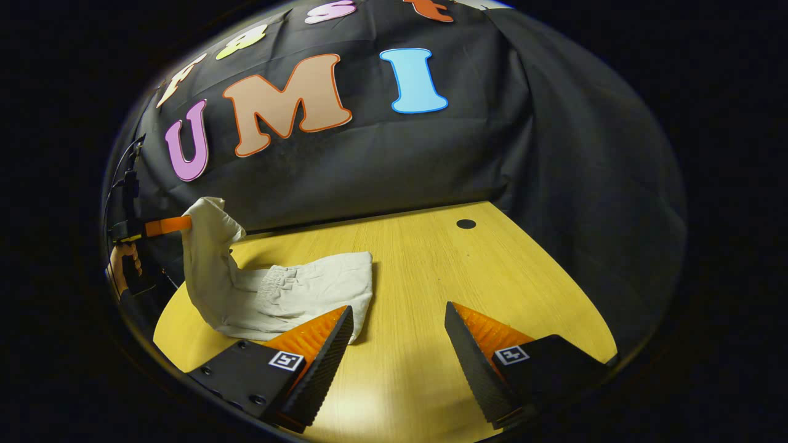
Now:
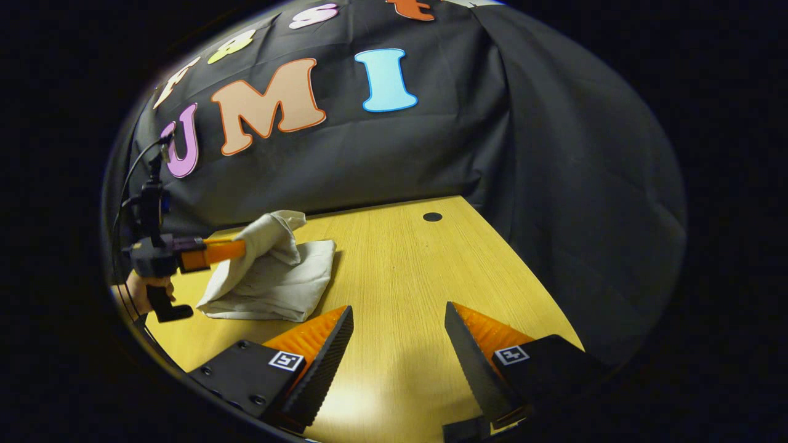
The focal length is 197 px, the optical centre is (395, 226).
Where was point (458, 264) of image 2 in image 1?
[503, 273]
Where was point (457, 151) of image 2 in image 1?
[487, 155]
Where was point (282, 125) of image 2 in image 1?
[304, 125]
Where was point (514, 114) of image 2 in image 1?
[537, 119]
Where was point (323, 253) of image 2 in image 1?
[361, 267]
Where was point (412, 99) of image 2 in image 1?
[443, 102]
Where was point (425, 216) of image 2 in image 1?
[458, 223]
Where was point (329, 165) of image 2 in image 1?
[356, 169]
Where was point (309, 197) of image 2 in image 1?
[333, 203]
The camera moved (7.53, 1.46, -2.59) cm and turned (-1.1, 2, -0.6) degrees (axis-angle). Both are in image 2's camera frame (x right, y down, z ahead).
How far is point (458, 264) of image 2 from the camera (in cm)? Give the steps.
Match in image 1: (503, 273)
Lens distortion: too large to triangulate
Depth: about 38.0 cm
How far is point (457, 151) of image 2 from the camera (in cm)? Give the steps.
Match in image 1: (487, 155)
Lens distortion: too large to triangulate
Depth: about 58.6 cm
